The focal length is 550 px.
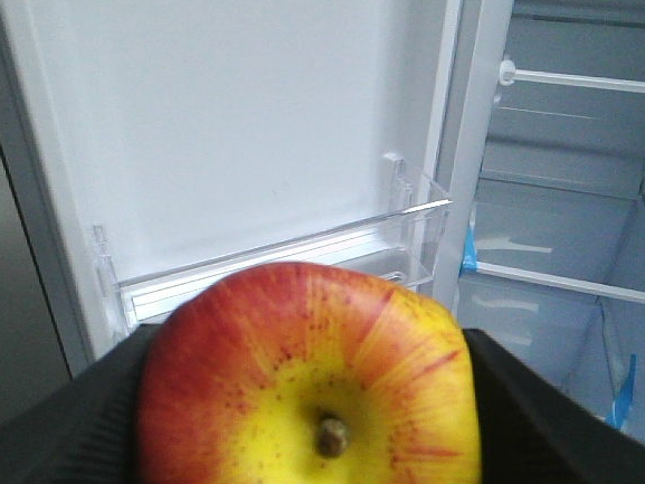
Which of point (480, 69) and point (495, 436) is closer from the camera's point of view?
point (495, 436)

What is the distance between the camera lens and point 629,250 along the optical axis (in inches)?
43.75

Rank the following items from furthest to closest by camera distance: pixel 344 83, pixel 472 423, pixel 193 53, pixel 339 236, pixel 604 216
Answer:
pixel 604 216 > pixel 339 236 > pixel 344 83 > pixel 193 53 > pixel 472 423

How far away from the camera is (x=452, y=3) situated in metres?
0.451

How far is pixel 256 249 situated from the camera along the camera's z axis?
49.9cm

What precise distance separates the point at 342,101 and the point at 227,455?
415 millimetres

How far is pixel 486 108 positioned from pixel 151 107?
32.1 cm

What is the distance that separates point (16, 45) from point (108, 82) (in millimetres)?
72

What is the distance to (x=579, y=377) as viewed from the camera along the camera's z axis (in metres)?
1.286

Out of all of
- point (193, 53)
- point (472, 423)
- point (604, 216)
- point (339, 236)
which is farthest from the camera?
point (604, 216)

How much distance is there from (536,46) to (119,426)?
39.30 inches

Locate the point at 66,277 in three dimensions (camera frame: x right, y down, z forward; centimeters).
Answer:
(-18.0, 2.5, 38.9)

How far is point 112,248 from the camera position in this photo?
1.385 ft

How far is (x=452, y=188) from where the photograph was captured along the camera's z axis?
1.828ft

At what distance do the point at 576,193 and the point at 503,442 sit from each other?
3.750 ft

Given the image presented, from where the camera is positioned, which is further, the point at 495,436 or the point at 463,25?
the point at 463,25

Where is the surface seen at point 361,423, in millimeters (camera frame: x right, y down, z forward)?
(7, 30, 94)

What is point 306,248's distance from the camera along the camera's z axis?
0.523 meters

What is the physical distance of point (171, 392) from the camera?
0.089 m

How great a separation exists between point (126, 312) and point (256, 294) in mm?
372

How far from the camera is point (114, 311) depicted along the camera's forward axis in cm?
42.3

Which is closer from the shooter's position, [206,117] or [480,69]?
[206,117]

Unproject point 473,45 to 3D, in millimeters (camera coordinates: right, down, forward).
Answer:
(133, -174, 488)
